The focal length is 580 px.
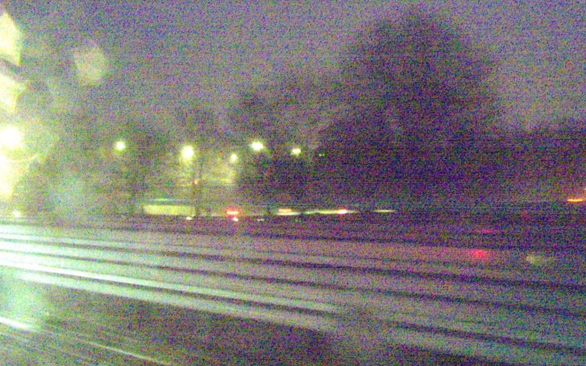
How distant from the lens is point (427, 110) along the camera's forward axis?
110 ft

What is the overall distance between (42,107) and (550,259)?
2097 inches

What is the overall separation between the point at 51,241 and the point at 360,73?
2900cm

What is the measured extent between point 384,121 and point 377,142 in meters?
1.49

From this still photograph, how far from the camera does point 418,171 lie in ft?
117

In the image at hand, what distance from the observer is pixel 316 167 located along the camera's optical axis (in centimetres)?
3538

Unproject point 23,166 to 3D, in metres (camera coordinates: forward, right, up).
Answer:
(52.23, -24.80, 1.51)

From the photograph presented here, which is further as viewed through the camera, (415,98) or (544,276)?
(415,98)

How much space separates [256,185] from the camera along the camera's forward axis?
129 ft

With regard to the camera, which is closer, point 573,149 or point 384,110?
point 384,110

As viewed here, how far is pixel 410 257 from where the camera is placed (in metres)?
3.55

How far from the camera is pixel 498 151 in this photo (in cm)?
3532

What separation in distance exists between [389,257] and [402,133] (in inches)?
1296

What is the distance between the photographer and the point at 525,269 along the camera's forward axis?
3.19m

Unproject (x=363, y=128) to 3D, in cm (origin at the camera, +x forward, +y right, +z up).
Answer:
(3650, 435, 328)

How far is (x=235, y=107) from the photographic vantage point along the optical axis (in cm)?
3920

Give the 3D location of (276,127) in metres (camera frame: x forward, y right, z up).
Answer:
(38.52, -1.09, 3.61)

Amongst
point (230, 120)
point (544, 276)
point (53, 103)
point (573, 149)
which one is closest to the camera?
point (544, 276)

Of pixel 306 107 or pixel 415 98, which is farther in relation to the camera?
pixel 306 107

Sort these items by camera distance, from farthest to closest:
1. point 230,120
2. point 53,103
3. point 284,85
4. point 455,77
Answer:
point 53,103
point 284,85
point 230,120
point 455,77

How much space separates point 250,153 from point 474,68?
13805mm

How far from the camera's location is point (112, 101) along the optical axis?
29939 mm

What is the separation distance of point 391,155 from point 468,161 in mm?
4487
